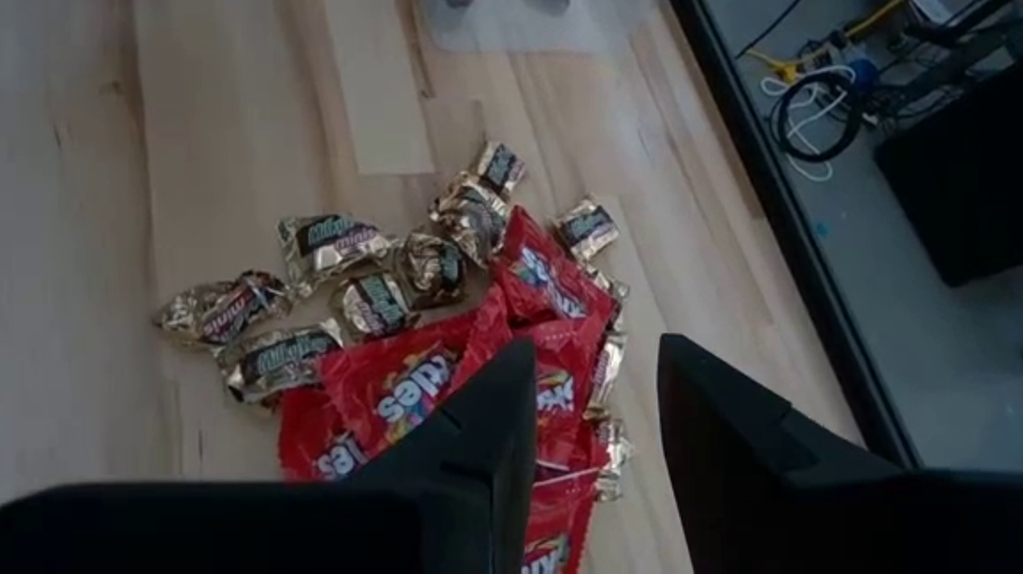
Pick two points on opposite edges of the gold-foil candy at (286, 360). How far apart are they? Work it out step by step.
Real size ~ 4.6 cm
Opposite edges: (226, 381), (340, 343)
Size in pixels = sqrt((340 - 226)**2 + (381 - 343)**2) = 120 px
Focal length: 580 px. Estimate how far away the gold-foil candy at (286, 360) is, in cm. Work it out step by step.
Distance from the camera = focal length * real size / size in pixels = 580 * 4.6 / 120 = 22.2 cm
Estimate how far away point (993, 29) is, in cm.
215.9
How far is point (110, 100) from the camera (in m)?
0.259
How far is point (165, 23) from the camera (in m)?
0.285
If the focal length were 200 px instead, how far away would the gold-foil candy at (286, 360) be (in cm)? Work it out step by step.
Distance from the camera = focal length * real size / size in pixels = 200 * 4.6 / 120 = 7.7 cm
